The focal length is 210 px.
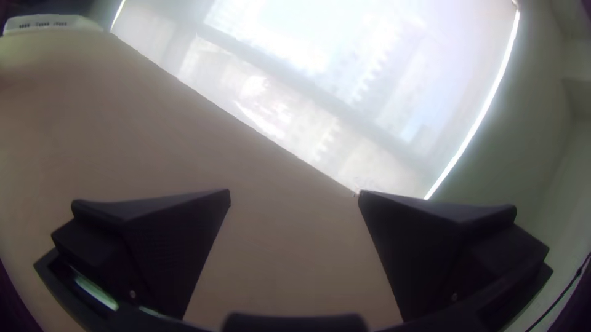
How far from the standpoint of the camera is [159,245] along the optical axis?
0.050 metres

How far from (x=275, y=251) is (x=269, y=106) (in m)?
0.599

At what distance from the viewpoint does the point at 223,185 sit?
30.3cm

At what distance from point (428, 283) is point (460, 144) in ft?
2.868

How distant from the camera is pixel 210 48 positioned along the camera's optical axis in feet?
2.503

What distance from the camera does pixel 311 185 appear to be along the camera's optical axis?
1.529 feet

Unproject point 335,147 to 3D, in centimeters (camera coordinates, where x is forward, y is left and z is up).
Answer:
(76.4, -14.2, -2.3)

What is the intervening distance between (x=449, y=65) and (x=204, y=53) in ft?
3.223

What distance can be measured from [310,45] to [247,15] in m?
0.287

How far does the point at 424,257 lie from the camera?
0.171 ft

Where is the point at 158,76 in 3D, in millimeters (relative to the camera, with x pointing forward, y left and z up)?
(500, 399, 188)

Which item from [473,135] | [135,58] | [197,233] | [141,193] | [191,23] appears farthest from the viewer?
[191,23]

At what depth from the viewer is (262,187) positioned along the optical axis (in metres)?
0.356

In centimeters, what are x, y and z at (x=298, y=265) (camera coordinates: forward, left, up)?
(24.0, -0.3, -16.2)

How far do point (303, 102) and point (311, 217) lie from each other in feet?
1.574

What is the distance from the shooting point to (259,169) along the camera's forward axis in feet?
1.334

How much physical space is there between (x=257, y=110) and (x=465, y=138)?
846mm

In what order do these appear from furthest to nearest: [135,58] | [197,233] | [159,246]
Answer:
[135,58] → [197,233] → [159,246]

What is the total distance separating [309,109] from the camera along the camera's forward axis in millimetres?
752

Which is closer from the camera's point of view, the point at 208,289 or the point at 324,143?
the point at 208,289

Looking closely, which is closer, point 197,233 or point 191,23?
point 197,233

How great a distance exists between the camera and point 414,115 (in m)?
0.685

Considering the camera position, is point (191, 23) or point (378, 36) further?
point (191, 23)
